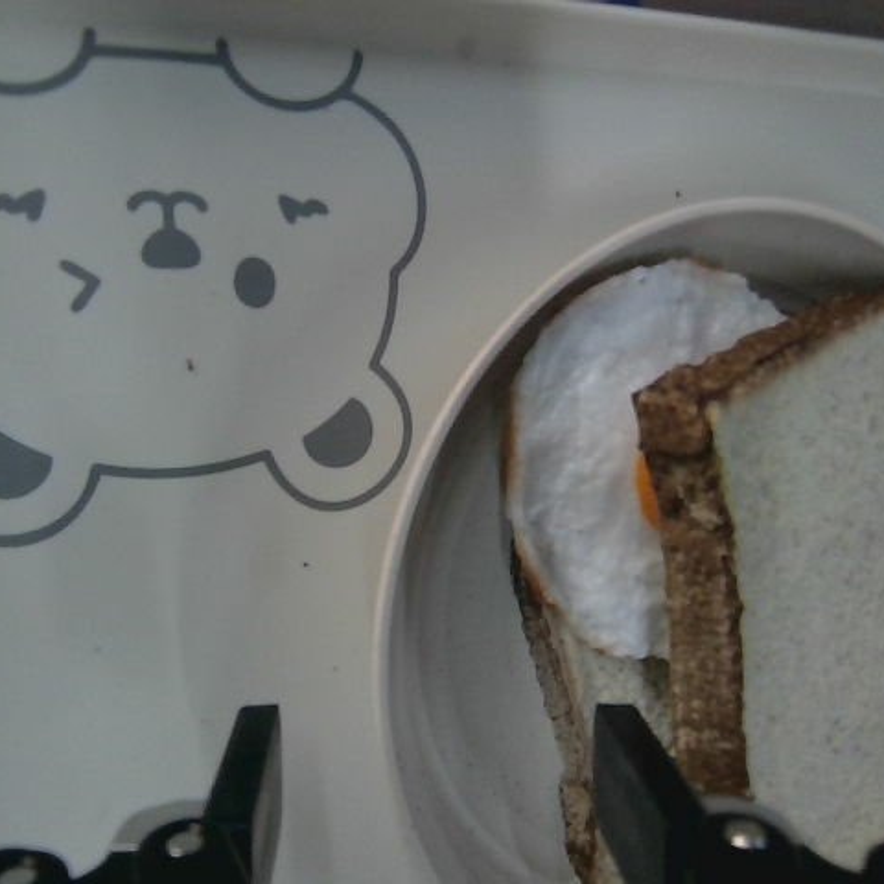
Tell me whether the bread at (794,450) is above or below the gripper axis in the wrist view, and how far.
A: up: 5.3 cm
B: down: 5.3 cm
A: up: 5.3 cm
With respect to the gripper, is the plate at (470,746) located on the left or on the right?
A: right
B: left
A: right
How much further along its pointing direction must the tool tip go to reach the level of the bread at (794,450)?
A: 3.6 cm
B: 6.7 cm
A: 3.6 cm
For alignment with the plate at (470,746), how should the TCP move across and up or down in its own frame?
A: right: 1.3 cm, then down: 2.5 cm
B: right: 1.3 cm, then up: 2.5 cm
A: right: 1.3 cm, then down: 2.5 cm
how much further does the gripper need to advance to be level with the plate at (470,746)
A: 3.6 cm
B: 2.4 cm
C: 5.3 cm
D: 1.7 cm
C: 5.3 cm
